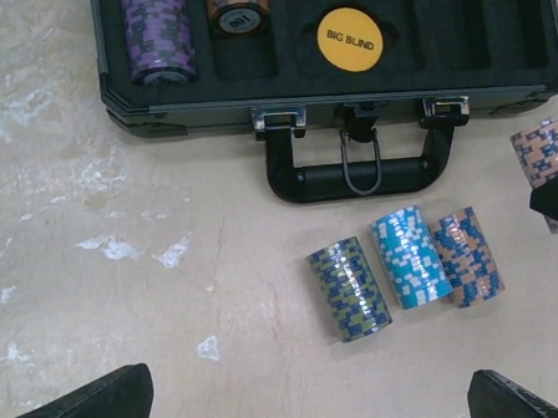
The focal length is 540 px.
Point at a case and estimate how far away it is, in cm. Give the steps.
Position in the image: (473, 61)
Opposite edges: (101, 95), (553, 95)
Size in the image = 553 - 101 = 452 px
Physical size: about 31.8 cm
Distance = focal length * physical size / size in the image = 540 * 31.8 / 452 = 38.0 cm
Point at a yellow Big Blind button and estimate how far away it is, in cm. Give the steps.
Position in the image: (349, 31)
Opposite edges: (318, 39), (383, 39)
Size in the image = 383 - 318 = 65 px
Physical size: about 4.7 cm
Distance = focal length * physical size / size in the image = 540 * 4.7 / 65 = 39.0 cm
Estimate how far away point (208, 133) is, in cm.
38.5
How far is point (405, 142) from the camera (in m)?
0.422
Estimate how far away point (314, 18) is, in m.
0.371
